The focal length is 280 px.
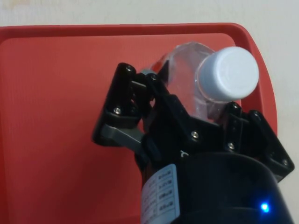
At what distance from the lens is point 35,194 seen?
1.148 ft

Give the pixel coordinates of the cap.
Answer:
(227,73)

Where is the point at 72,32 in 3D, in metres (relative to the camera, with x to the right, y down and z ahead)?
(-0.099, -0.108, 0.366)

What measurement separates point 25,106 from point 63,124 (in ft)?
0.163

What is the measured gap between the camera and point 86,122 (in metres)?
0.367

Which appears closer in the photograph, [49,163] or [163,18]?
[49,163]

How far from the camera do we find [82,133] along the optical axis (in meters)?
0.366

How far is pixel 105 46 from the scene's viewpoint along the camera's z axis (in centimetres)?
37.7

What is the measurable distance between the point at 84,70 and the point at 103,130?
225mm

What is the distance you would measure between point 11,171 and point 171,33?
0.272 m

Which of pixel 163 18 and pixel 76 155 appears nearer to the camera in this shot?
pixel 76 155

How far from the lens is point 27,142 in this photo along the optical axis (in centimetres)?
35.0

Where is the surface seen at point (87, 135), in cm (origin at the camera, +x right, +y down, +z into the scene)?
(-8.1, 2.4, 36.7)

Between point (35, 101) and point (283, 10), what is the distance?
386 mm

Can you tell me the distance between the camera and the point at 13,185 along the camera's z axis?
34.3 cm

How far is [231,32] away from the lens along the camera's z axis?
41.4 cm

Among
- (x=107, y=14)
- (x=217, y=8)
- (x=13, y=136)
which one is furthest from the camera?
(x=217, y=8)

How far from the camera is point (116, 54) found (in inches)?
14.96
